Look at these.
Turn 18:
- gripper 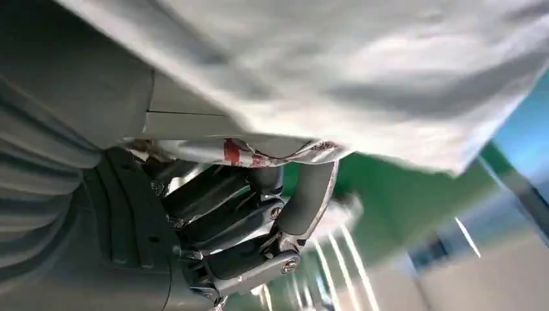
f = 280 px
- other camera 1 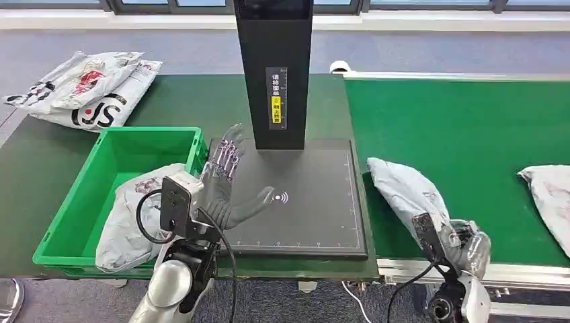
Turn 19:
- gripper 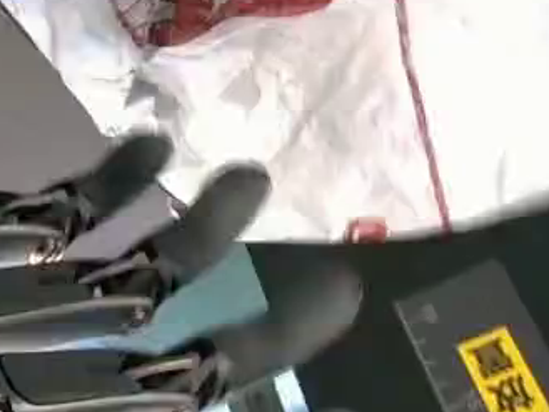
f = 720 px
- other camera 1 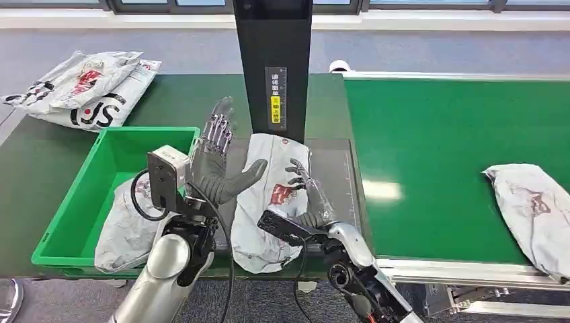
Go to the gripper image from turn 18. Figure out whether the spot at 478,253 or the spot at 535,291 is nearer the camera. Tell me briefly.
Pretty sure it's the spot at 535,291.
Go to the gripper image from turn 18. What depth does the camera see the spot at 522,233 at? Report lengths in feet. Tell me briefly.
It's 7.6 feet away.
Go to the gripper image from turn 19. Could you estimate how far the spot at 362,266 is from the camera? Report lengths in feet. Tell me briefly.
Close to 1.2 feet.
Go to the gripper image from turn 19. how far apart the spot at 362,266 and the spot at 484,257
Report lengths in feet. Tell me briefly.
Roughly 0.2 feet in a straight line.
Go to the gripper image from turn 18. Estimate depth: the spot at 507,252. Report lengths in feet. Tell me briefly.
Maybe 7.8 feet.
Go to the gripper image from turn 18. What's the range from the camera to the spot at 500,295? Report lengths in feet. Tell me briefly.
It's about 7.6 feet away.
